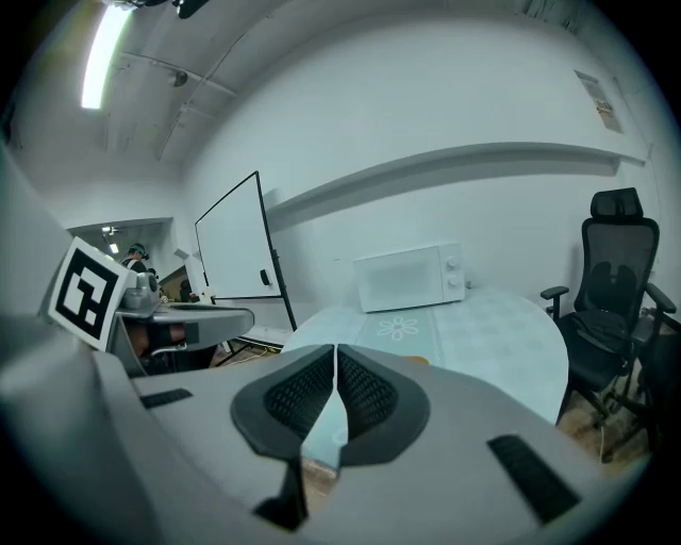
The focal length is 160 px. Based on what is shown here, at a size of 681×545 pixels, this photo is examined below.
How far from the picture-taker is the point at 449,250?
551 millimetres

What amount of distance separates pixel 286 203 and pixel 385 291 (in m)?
0.946

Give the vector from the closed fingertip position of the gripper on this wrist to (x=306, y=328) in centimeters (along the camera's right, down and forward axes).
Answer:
(-14.7, 21.7, 60.2)

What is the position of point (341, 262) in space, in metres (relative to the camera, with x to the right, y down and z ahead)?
(0.005, -0.054, 1.155)

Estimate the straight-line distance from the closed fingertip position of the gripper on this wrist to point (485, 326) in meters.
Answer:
0.557

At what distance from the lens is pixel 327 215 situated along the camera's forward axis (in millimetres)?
1120

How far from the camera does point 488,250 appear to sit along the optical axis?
0.744 m

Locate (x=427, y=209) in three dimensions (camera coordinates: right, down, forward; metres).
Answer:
(0.515, -0.360, 0.853)

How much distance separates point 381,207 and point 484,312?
792mm

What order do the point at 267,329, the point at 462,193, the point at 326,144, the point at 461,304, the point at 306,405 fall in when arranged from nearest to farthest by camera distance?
1. the point at 306,405
2. the point at 461,304
3. the point at 462,193
4. the point at 326,144
5. the point at 267,329

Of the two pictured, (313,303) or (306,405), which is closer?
(306,405)

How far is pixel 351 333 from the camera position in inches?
23.14

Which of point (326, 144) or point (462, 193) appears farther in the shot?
point (326, 144)

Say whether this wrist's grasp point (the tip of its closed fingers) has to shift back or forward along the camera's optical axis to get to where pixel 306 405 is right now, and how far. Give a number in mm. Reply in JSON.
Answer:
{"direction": "back", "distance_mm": 32}

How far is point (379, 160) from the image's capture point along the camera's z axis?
2.502ft

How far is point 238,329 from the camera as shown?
0.144 m

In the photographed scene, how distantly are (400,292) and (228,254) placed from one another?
137.4 centimetres

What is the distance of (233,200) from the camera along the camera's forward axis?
107.0 centimetres

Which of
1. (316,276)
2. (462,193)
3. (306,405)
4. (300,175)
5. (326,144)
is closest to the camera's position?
(306,405)

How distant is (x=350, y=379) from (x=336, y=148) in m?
1.096

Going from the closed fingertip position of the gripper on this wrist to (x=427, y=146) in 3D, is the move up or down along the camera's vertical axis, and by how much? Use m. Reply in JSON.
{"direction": "up", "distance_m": 0.691}

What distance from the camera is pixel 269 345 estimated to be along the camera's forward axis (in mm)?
1248

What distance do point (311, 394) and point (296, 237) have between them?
1279 mm

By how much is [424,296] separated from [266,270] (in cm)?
97.2

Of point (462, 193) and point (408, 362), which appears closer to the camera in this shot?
point (408, 362)

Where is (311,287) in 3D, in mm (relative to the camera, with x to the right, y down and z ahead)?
(-241, 150, 1310)

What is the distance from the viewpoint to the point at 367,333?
1.842 ft
